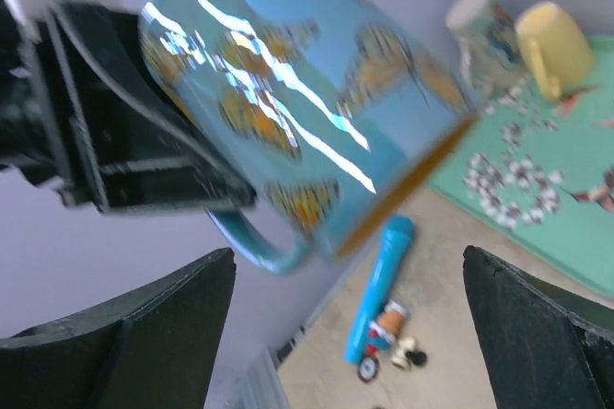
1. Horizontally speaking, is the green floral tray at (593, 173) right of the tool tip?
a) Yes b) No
a) Yes
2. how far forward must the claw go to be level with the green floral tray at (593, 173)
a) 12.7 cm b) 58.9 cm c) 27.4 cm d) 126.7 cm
c) 27.4 cm
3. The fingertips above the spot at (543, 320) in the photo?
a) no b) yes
b) yes
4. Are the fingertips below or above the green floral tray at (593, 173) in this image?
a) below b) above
a) below
